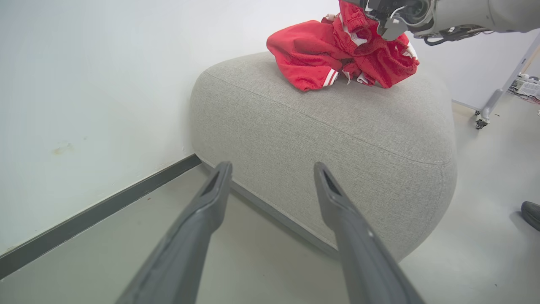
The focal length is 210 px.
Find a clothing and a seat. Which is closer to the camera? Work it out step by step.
Clothing: at (320, 59), depth ≈ 37.8 cm
Seat: at (337, 139), depth ≈ 32.9 cm
Depths: 32.9 < 37.8
Closer: seat
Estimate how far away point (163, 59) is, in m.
0.446
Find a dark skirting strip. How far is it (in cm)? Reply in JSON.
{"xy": [106, 211], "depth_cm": 49.6}
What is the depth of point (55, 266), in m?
0.402
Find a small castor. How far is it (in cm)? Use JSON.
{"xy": [479, 123], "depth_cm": 124.0}
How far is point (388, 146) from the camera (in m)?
0.309
